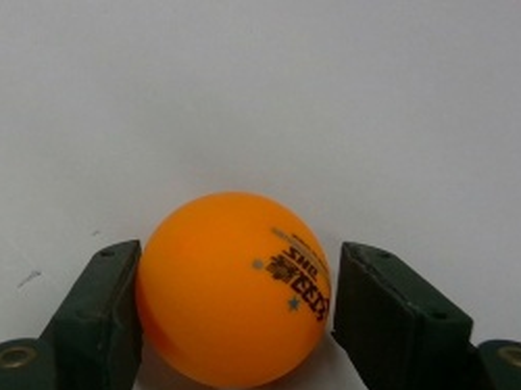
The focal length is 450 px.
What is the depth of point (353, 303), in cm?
8.9
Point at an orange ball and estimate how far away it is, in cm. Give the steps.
Location: (232, 276)
Edges: (136, 289), (330, 289)
Apparent size = 330 − 136 = 194 px
Physical size ≈ 3.2 cm
Distance from the camera = focal length × physical size ÷ apparent size = 450 × 3.2 ÷ 194 = 7.4 cm
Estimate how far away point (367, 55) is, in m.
0.143
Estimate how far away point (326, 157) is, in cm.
13.0
